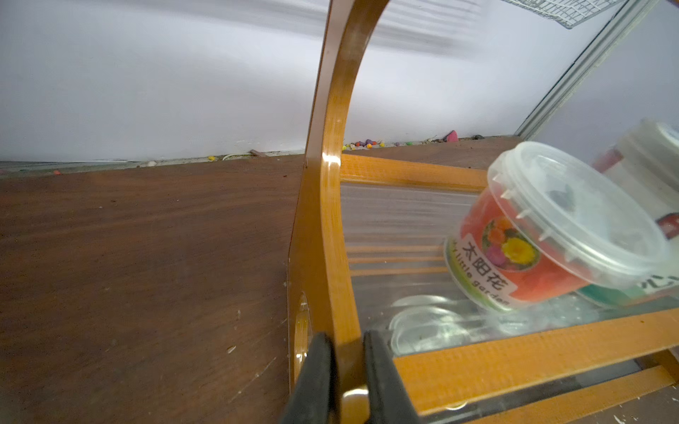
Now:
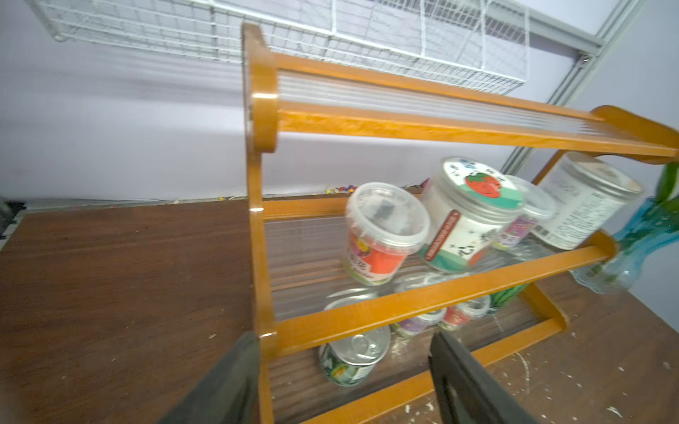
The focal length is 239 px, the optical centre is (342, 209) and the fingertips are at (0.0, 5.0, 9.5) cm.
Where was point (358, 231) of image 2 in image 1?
[526, 226]
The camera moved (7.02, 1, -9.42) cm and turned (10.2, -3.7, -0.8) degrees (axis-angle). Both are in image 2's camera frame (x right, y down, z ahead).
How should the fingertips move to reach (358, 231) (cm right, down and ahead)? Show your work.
Same point in image 1: (526, 226)
Lens distortion: small
Without the rotation = (526, 226) rotated by (-10.2, 3.7, 0.8) degrees = (558, 275)
Disparity in x = 558 - 358 = 200 px
Pixels from centre = 558 - 342 = 216 px
Depth = (focal length · move right - pixels from centre · move ahead) / disparity = (239 · 7.02 - 216 · (-9.42)) / 200 = (1677.78 - (-2034.72)) / 200 = 3712.5 / 200 = 18.6 cm
Right of the camera = (x - centre x) · depth / focal length = (358 - 342) · 18.6 / 239 = 1.2 cm
Down from the camera = (y - centre y) · depth / focal length = (231 - 209) · 18.6 / 239 = 1.7 cm
From the fingertips = (right, down, depth) - fingertips = (1.2, 1.7, 18.6) - (0.0, 5.0, 9.5) = (1.2, -3.3, 9.1) cm
Between the fingers? no
